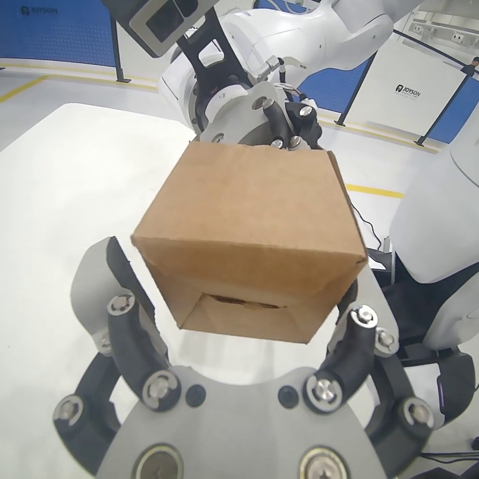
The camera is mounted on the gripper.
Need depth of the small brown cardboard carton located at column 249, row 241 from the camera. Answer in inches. 3.1 in.
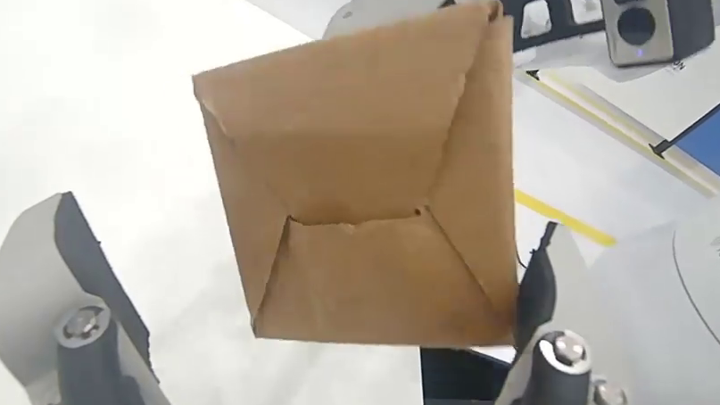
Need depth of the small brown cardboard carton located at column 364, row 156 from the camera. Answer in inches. 4.3 in.
